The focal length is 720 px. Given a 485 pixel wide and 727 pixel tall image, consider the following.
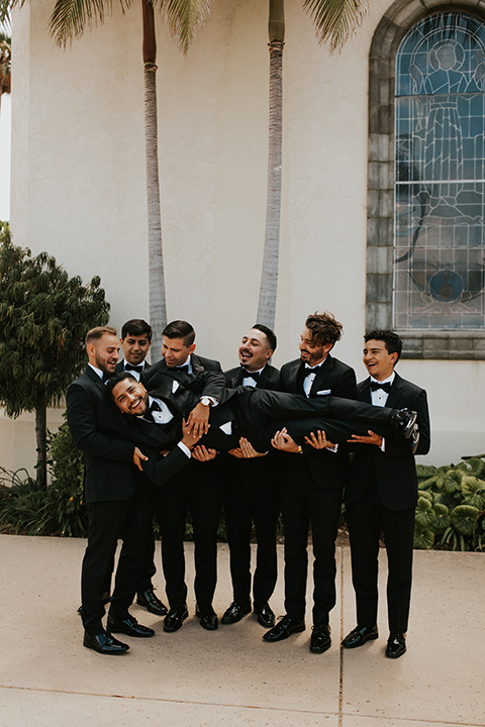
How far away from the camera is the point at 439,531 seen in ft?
22.6

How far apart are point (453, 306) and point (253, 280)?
244cm

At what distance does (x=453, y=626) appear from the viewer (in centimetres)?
503

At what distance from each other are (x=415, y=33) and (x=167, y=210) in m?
3.68

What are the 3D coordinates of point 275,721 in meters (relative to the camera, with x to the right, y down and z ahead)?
(0.17, 1.83, 3.68)

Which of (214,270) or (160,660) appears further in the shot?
(214,270)

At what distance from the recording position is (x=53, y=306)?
7680 mm

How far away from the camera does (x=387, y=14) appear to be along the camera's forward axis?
849 centimetres

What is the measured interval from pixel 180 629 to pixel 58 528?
2992mm

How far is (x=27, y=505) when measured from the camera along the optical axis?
770cm

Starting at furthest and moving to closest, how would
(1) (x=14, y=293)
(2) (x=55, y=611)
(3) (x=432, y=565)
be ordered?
(1) (x=14, y=293) > (3) (x=432, y=565) > (2) (x=55, y=611)

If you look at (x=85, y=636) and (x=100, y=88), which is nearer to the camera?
(x=85, y=636)

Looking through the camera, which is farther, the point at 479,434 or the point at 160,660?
the point at 479,434

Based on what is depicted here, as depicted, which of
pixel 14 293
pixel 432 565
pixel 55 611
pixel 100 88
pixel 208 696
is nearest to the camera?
pixel 208 696

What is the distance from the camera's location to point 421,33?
28.5 ft

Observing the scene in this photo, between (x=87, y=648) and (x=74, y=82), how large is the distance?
7.06 meters

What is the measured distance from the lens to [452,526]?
6.88m

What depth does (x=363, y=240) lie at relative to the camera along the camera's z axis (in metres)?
8.61

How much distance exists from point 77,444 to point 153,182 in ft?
14.7

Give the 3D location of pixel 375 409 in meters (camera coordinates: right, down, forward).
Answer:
(0.80, 0.28, 4.36)

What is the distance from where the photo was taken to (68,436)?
23.7 ft

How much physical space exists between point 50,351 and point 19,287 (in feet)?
2.50

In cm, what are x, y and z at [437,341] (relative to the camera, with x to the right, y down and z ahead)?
(229, -26, 849)
